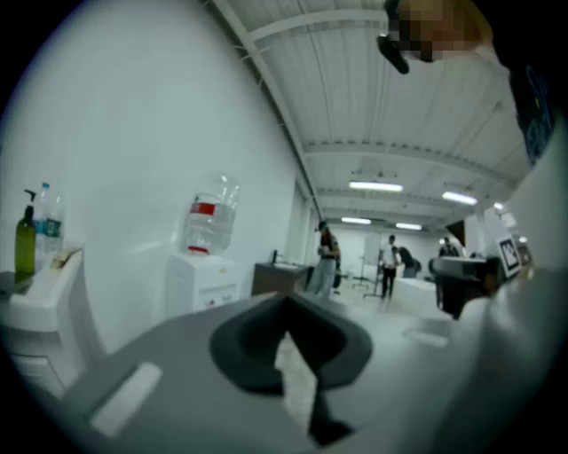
Give the pixel coordinates of any dispenser.
Answer:
(203,280)
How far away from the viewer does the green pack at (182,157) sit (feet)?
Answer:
can't see any green pack
How far from the camera would you say the point at (387,168) is (feet)?
Answer:
7.6
Quick one: depth of the point at (248,268) (feet)?
Answer:
4.3
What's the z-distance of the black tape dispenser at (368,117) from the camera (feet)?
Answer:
can't see any black tape dispenser
